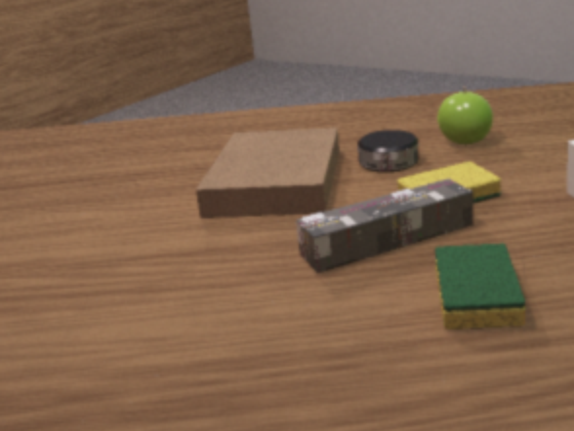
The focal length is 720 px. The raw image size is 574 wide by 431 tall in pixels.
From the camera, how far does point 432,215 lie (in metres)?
0.77

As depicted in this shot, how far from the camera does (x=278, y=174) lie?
35.10 inches

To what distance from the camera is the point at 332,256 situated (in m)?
0.74

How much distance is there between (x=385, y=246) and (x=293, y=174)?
0.18 m

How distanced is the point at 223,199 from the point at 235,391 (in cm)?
32.8

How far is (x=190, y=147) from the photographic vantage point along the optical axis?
114.1cm

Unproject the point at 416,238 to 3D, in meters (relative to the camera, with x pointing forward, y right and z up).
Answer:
(0.770, 0.139, -0.026)

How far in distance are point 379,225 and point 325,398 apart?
0.23 meters

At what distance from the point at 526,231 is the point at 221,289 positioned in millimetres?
329

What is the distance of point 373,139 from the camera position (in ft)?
3.22

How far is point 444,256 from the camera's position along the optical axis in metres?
0.69

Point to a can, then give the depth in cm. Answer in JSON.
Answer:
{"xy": [387, 151], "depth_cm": 94.4}

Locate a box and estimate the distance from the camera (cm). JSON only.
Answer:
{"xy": [383, 225], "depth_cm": 74.8}

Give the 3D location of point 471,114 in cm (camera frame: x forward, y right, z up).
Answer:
(97.8, 25.7, 14.0)

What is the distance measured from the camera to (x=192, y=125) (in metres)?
1.24

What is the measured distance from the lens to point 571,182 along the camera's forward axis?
2.711 feet

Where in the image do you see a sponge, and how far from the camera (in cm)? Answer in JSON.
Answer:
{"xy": [479, 287], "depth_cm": 63.2}
